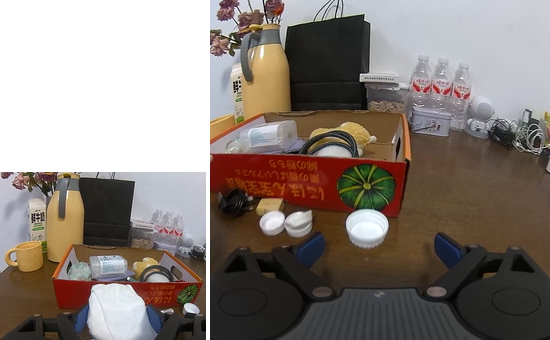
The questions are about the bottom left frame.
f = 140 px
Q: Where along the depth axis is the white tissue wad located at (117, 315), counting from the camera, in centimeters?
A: The white tissue wad located at (117, 315) sits about 11.7 centimeters away.
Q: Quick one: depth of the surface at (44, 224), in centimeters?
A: I'd estimate 53.0 centimeters.
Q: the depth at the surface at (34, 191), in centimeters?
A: Roughly 61.1 centimeters from the viewpoint.
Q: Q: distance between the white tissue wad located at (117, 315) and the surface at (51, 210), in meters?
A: 0.408 meters
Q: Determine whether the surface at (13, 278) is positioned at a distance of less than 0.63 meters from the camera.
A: Yes.
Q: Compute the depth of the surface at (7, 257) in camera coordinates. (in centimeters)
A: I'd say 38.5 centimeters.
